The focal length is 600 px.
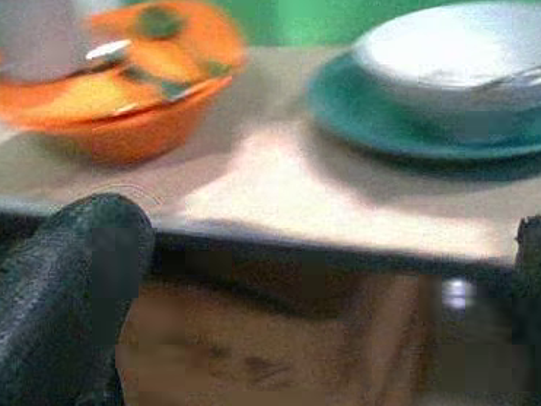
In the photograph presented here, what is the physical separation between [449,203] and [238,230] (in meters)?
0.120

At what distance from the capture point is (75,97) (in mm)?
412

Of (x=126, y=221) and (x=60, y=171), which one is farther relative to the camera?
(x=60, y=171)

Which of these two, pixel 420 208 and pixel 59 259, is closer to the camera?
pixel 59 259

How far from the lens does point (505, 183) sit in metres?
0.340

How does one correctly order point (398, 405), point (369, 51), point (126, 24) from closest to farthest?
point (369, 51) < point (126, 24) < point (398, 405)

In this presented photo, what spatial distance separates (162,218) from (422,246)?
15.5 cm

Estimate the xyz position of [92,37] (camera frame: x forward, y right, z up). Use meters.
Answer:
(0.465, -0.140, 0.131)

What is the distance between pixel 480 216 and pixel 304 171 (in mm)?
116

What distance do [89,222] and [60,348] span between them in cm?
1.9

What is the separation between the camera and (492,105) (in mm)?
316

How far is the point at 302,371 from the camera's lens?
0.575 metres

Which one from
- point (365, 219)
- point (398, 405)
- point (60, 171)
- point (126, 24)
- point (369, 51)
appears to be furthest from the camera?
point (398, 405)

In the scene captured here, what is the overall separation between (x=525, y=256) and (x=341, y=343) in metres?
0.466

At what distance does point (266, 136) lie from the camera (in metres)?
0.432

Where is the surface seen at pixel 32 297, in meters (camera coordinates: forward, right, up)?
(0.067, -0.026, -0.010)

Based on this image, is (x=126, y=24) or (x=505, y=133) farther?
(x=126, y=24)

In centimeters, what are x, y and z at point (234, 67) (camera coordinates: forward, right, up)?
(40.0, -2.5, 9.2)

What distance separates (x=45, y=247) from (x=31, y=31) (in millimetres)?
378

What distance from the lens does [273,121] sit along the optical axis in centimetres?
44.9

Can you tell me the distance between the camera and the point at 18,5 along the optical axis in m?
0.392

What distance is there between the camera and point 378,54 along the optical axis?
391mm

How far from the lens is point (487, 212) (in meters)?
0.320
